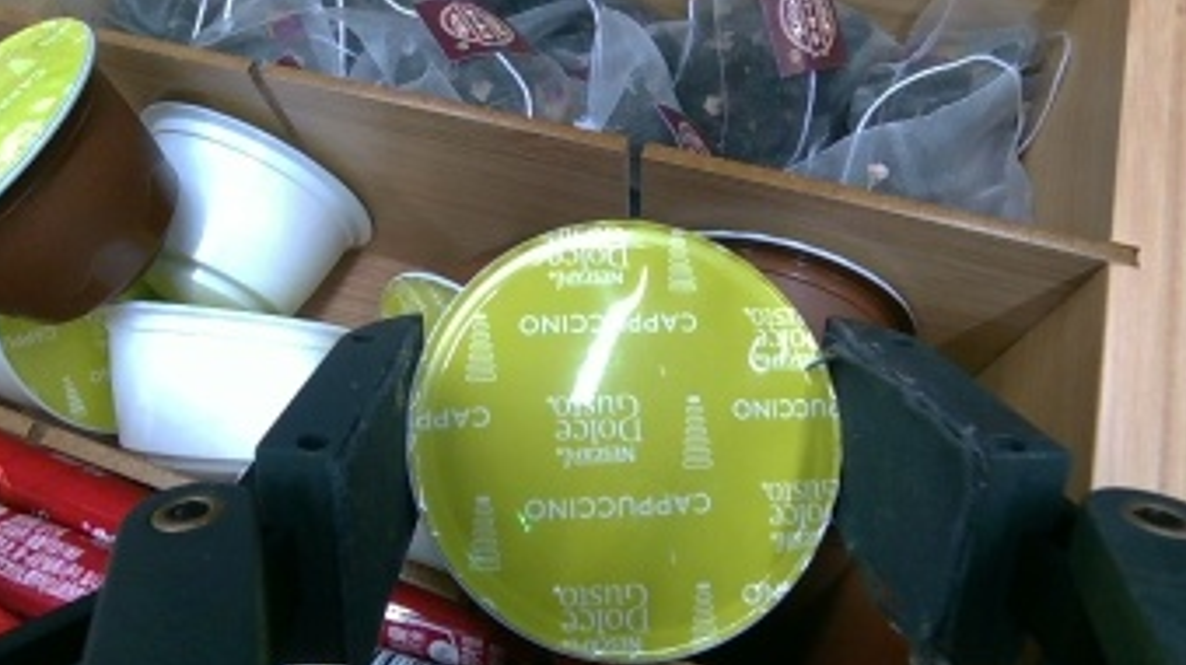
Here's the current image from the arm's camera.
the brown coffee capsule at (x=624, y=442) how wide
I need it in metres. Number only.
0.047
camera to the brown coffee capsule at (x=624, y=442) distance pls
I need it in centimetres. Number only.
7.9
